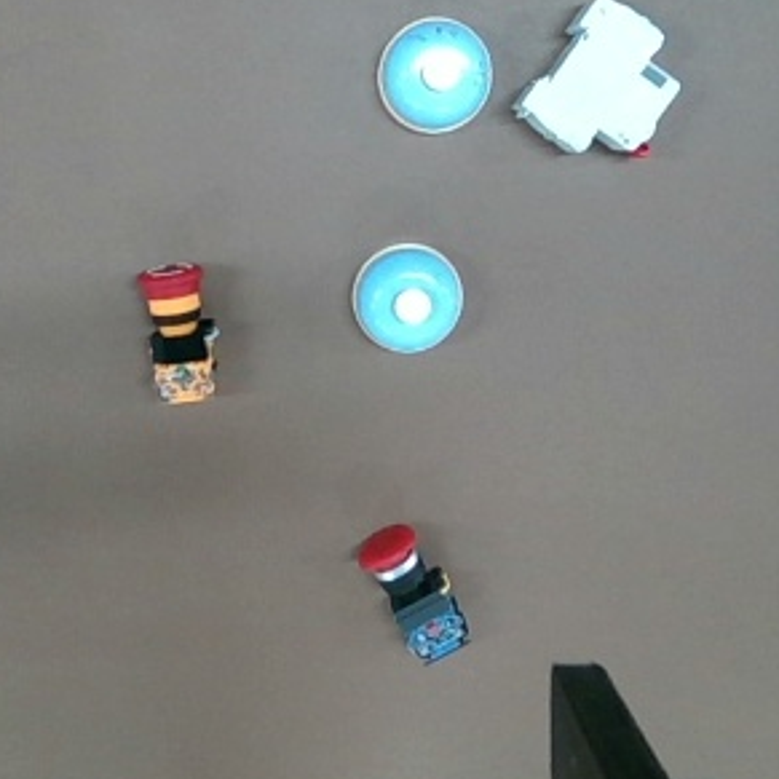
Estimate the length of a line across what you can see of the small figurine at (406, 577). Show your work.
True span ≈ 8.1 cm
Endpoints: (381, 532), (449, 651)
Span in pixels = √((449 - 381)² + (651 - 532)²) = 137 px
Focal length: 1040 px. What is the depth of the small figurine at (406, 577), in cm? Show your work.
Depth = focal length × true span / span in pixels = 1040 × 8.1 / 137 = 61.5 cm
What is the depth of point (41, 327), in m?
0.62
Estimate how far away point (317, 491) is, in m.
0.63
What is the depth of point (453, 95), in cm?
56.2
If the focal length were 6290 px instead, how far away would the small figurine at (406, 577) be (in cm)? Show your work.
Depth = focal length × true span / span in pixels = 6290 × 8.1 / 137 = 371.9 cm
